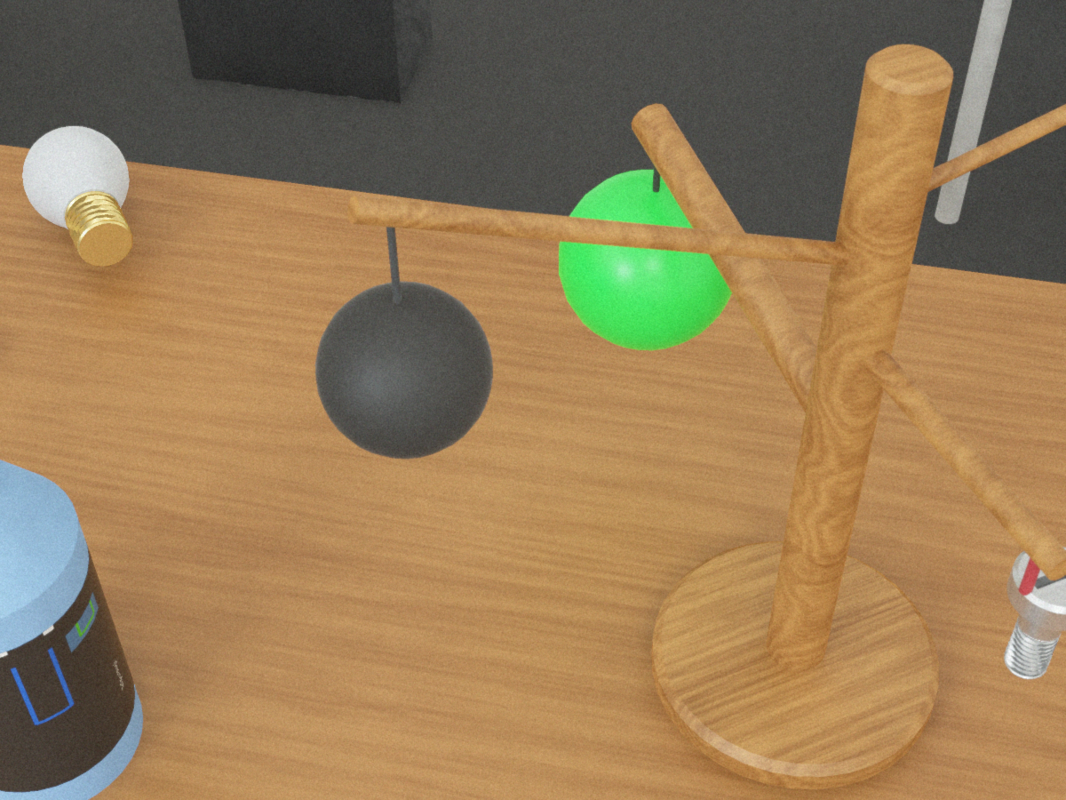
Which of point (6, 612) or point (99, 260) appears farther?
point (99, 260)

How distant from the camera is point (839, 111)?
1.971m

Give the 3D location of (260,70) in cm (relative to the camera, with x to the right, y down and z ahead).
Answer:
(-36.0, -43.6, 199.8)

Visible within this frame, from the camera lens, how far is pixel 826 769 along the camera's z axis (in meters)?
0.506

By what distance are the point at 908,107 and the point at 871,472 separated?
27.5 centimetres

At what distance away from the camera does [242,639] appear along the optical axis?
560 mm

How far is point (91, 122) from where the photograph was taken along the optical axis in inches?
77.38

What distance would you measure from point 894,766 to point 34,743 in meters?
0.287

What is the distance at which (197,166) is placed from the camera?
189.6cm

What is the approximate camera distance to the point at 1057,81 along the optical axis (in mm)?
2017

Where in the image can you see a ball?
[404, 371]

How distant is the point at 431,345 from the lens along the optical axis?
1.135 ft

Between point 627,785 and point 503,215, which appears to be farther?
point 627,785

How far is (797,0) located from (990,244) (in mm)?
575

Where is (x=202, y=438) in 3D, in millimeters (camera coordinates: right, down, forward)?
(-138, 16, 633)

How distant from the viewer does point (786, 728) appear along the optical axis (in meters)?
0.515

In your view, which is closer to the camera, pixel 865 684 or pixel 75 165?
pixel 865 684

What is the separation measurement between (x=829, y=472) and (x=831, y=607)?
7.1cm
